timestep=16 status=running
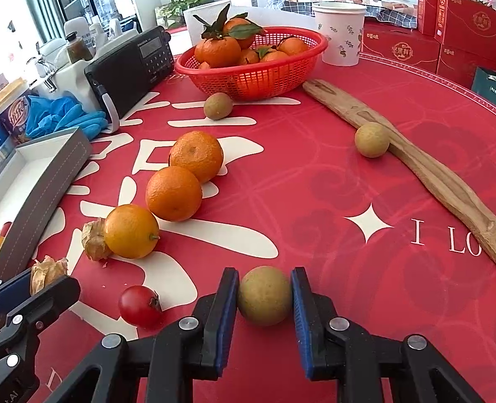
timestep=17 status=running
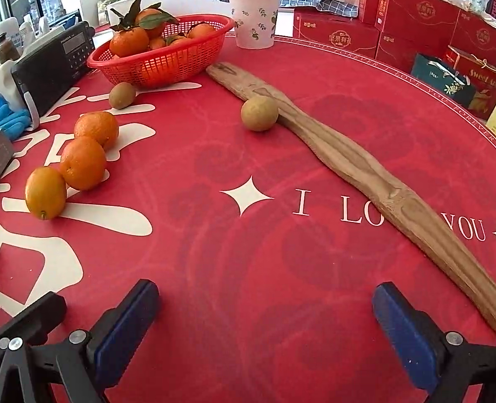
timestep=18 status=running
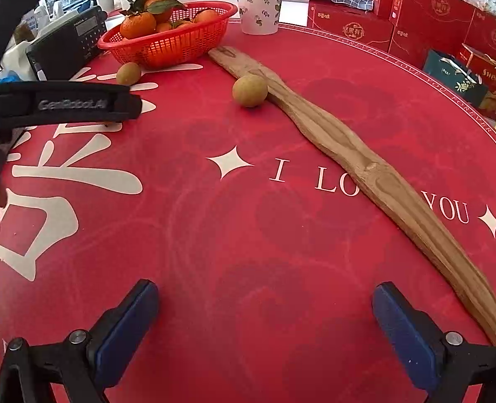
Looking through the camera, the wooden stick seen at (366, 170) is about 5.6 inches away.
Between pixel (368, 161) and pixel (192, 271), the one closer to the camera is pixel (192, 271).
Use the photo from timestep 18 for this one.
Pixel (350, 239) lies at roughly 5.0 inches from the camera.
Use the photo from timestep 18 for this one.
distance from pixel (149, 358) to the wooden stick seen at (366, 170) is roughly 6.1 inches
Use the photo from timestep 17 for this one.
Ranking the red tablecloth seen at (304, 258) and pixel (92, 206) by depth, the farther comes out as pixel (92, 206).
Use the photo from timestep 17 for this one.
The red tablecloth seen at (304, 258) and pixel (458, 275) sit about 3.5 inches from each other.
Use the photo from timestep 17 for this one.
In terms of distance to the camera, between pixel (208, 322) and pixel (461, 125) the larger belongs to pixel (461, 125).
